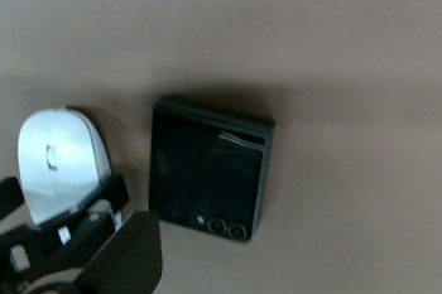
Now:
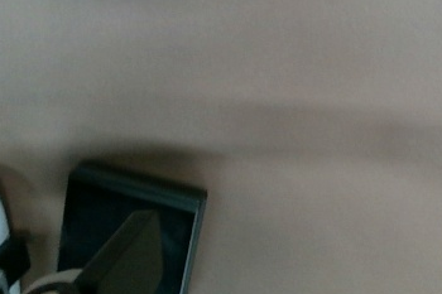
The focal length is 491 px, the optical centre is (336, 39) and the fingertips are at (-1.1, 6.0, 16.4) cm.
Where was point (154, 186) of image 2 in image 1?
[226, 116]
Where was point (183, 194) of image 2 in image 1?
[253, 123]
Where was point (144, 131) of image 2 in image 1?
[216, 68]
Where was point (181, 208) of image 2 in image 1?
[252, 135]
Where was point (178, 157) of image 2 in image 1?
[248, 90]
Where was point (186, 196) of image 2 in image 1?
[255, 124]
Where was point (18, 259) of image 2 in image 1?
[118, 191]
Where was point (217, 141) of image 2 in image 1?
[281, 77]
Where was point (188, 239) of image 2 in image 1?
[260, 163]
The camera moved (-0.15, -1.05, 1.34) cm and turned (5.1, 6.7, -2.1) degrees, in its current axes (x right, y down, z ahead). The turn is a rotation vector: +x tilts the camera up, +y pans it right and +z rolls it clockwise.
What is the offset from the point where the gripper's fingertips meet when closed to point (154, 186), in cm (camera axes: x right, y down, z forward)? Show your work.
Same point in image 1: (226, 116)
Lens distortion: small
Without the rotation = (226, 116) rotated by (-5.1, -6.7, 2.1) degrees = (157, 160)
Parallax in y = 160 − 186 = -26 px
Pixels from centre = 160 − 39 = 121 px
Depth = (focal length × move down − pixels from centre × move ahead) / parallax = (491 × (-1.05) − 121 × 1.34) / (-26) = (-515.55 − 162.14) / (-26) = -677.69 / (-26) = 26.1 cm
Right of the camera = (x − centre x) × depth / focal length = (154 − 336) × 26.1 / 491 = -9.7 cm
Down from the camera = (y − centre y) × depth / focal length = (186 − 39) × 26.1 / 491 = 7.8 cm
From the fingertips = (right, down, depth) − fingertips = (-9.7, 7.8, 26.1) − (-1.1, 6.0, 16.4) = (-8.6, 1.8, 9.7) cm
Is that point where the fingertips would close? no
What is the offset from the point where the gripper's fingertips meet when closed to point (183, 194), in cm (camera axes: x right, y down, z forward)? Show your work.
Same point in image 1: (253, 123)
Lens distortion: small
Without the rotation = (253, 123) rotated by (-5.1, -6.7, 2.1) degrees = (186, 168)
Parallax in y = 168 − 194 = -26 px
Pixels from centre = 168 − 39 = 129 px
Depth = (focal length × move down − pixels from centre × move ahead) / parallax = (491 × (-1.05) − 129 × 1.34) / (-26) = (-515.55 − 172.86) / (-26) = -688.41 / (-26) = 26.5 cm
Right of the camera = (x − centre x) × depth / focal length = (183 − 336) × 26.5 / 491 = -8.3 cm
Down from the camera = (y − centre y) × depth / focal length = (194 − 39) × 26.5 / 491 = 8.4 cm
From the fingertips = (right, down, depth) − fingertips = (-8.3, 8.4, 26.5) − (-1.1, 6.0, 16.4) = (-7.2, 2.4, 10.1) cm
Is that point where the fingertips would close? no
